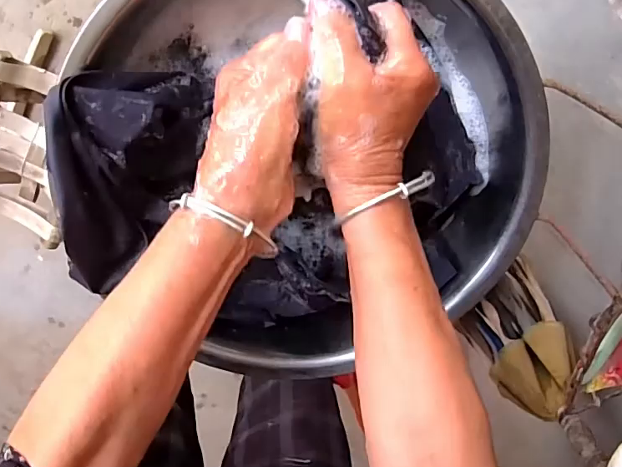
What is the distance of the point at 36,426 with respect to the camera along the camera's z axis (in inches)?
9.04

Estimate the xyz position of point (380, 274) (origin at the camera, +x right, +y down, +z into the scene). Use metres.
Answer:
(0.039, 0.023, 0.288)

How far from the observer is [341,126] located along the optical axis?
270 mm

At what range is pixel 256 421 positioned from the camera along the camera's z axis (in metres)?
0.598

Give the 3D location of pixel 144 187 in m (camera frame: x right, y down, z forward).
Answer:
(-0.116, -0.033, 0.348)

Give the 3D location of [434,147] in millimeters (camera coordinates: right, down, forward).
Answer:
(96, -67, 389)

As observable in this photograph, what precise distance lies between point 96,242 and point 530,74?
1.052 feet

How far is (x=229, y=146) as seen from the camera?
0.253 metres

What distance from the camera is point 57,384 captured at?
9.36 inches

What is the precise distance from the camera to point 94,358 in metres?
0.238

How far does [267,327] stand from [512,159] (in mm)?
253

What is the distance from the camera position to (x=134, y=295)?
9.84 inches

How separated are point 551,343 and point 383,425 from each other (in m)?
0.201

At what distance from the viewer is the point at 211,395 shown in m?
1.313

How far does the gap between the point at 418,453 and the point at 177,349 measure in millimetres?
151

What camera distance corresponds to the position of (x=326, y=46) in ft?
0.870
